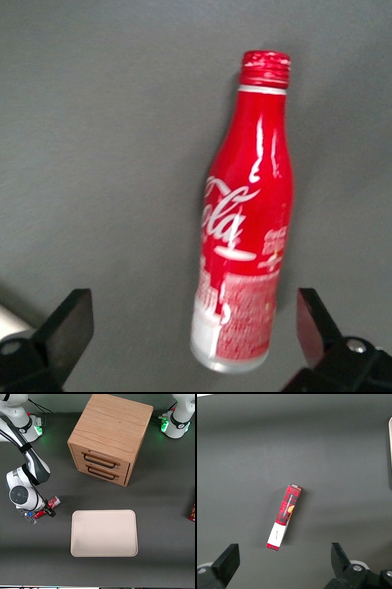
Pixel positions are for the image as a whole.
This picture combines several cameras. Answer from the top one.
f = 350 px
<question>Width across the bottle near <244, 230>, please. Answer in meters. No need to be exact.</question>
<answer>Roughly 0.05 m</answer>
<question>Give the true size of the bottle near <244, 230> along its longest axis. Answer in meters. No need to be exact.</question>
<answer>Roughly 0.17 m</answer>
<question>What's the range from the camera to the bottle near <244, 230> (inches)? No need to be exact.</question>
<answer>Roughly 7 in</answer>
